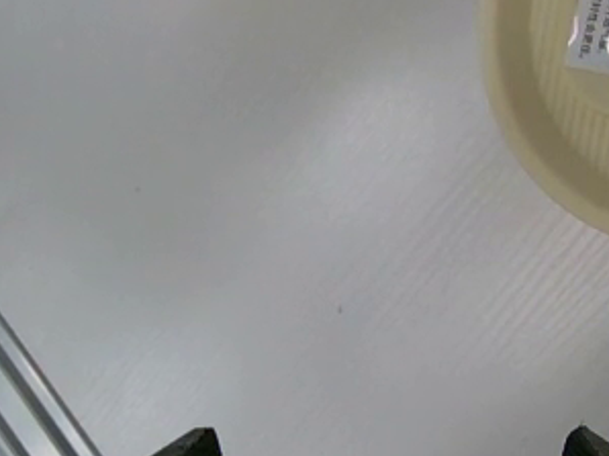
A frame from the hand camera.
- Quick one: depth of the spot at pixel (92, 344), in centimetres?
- I'd say 39.9 centimetres.
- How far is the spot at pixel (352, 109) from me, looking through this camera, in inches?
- 12.3 inches or so.
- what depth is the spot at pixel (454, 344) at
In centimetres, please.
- The depth is 28.9 centimetres.
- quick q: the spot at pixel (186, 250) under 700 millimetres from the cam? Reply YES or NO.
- YES
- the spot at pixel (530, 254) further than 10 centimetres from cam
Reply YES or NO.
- YES
